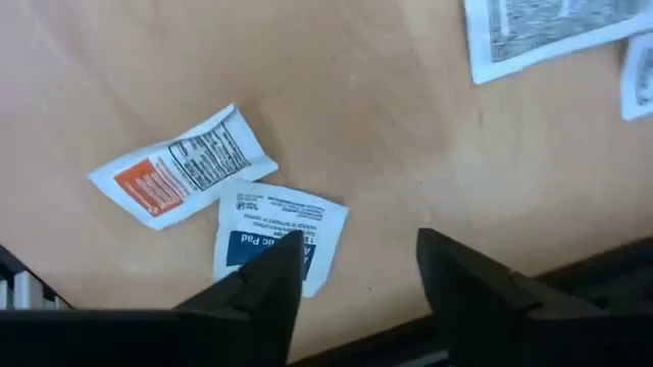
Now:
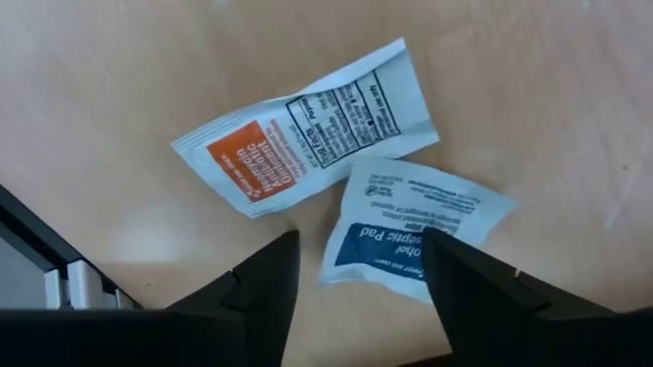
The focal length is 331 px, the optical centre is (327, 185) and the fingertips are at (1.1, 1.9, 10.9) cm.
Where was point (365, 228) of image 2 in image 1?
[244, 235]
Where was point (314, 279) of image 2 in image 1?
[210, 277]
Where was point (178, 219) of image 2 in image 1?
[100, 234]
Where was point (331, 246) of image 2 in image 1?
[218, 250]
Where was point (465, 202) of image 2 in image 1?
[314, 211]
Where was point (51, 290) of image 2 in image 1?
[1, 297]
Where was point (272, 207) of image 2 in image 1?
[170, 221]
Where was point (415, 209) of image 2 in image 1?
[278, 220]
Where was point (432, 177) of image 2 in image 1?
[284, 194]
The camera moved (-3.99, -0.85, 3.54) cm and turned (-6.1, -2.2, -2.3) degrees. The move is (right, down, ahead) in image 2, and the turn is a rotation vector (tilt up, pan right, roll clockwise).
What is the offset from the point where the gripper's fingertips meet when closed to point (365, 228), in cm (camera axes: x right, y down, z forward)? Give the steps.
Match in image 1: (244, 235)
Lens distortion: small
With the camera's turn undone = (244, 235) rotated by (6.1, 2.2, 2.3) degrees = (257, 196)
Disparity in x = 257 - 365 = -108 px
Pixels from centre = 257 - 327 = -70 px
Depth = (focal length * move right - pixels from centre * move ahead) / disparity = (331 * (-3.99) - (-70) * 3.54) / (-108) = (-1320.69 - (-247.8)) / (-108) = -1072.89 / (-108) = 9.9 cm
Right of the camera = (x - centre x) * depth / focal length = (365 - 327) * 9.9 / 331 = 1.1 cm
Down from the camera = (y - centre y) * depth / focal length = (228 - 185) * 9.9 / 331 = 1.3 cm
From the fingertips = (right, down, depth) - fingertips = (1.1, 1.3, 9.9) - (1.1, 1.9, 10.9) = (0.0, -0.6, -1.0) cm
Between the fingers? yes
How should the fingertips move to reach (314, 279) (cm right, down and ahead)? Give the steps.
Match in image 1: (210, 277)
Lens distortion: small
With the camera's turn undone = (210, 277) rotated by (6.1, 2.2, 2.3) degrees = (224, 235)
Disparity in x = 224 - 314 = -90 px
Pixels from centre = 224 - 327 = -103 px
Depth = (focal length * move right - pixels from centre * move ahead) / disparity = (331 * (-3.99) - (-103) * 3.54) / (-90) = (-1320.69 - (-364.62)) / (-90) = -956.07 / (-90) = 10.6 cm
Right of the camera = (x - centre x) * depth / focal length = (314 - 327) * 10.6 / 331 = -0.4 cm
Down from the camera = (y - centre y) * depth / focal length = (279 - 185) * 10.6 / 331 = 3.0 cm
From the fingertips = (right, down, depth) - fingertips = (-0.4, 3.0, 10.6) - (1.1, 1.9, 10.9) = (-1.5, 1.1, -0.3) cm
Between the fingers? yes
